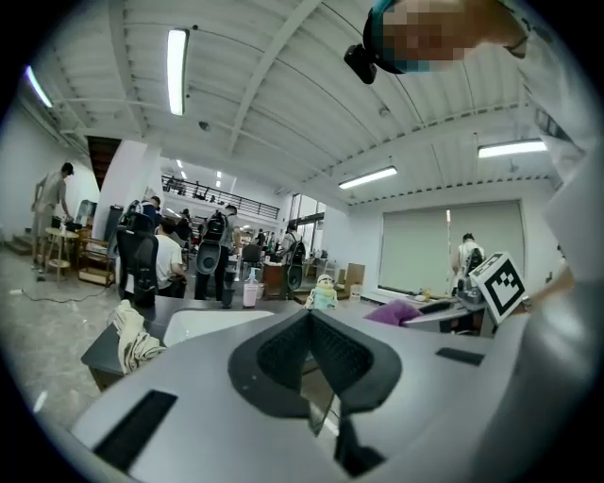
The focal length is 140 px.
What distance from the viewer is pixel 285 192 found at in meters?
4.71

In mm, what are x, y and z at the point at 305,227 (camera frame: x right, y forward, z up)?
(32, 5723, 541)

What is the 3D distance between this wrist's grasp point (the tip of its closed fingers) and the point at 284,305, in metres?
0.73

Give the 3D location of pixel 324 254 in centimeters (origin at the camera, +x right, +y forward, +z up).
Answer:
(64.4, 463.5, -42.7)

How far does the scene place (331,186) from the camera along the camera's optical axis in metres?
3.50

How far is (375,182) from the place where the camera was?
2954 mm

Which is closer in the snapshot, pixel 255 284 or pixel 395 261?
pixel 255 284

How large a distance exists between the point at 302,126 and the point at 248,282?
2235 mm

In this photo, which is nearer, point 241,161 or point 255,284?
point 255,284

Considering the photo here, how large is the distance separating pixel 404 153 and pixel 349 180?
1081mm

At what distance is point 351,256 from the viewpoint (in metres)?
4.31

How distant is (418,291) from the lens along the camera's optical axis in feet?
9.16

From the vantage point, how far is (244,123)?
69.11 inches

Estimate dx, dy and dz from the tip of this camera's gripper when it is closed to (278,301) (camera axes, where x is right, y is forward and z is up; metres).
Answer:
(-0.160, 0.697, -0.306)

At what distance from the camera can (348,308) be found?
3.00 m

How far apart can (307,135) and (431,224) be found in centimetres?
337.7

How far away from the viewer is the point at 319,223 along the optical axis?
17.735 feet

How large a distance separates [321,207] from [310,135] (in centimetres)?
343.3

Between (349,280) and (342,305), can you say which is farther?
(349,280)

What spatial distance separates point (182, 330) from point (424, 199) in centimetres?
431.3

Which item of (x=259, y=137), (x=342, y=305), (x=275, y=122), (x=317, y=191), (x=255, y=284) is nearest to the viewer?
(x=255, y=284)

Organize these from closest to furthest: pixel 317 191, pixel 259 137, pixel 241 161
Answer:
pixel 259 137, pixel 241 161, pixel 317 191

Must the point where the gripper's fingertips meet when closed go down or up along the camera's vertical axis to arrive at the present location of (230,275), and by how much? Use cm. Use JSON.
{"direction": "down", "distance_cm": 9.7}

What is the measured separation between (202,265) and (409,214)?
451.9 centimetres

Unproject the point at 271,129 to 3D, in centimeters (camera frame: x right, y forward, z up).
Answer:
(-52.6, 190.3, 177.2)

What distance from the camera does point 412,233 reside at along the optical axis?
10.233ft

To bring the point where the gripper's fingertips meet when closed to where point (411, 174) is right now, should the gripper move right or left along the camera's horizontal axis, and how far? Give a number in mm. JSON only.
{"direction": "right", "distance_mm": 2130}
